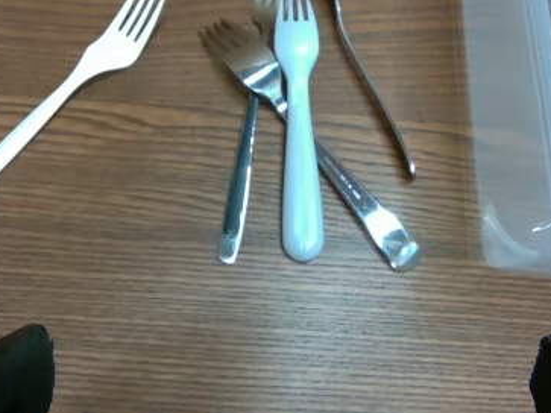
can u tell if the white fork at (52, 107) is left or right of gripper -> left
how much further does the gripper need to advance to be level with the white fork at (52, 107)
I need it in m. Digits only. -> 0.194
